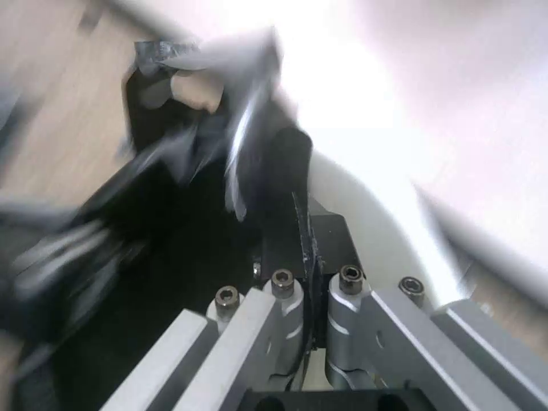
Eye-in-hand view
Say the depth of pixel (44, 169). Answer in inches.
21.4 in
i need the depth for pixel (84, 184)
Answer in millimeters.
538 mm
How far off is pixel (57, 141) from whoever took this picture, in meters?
0.574 m
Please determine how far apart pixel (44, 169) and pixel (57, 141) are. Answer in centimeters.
5.7 cm
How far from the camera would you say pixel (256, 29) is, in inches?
19.4 in
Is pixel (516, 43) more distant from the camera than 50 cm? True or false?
false
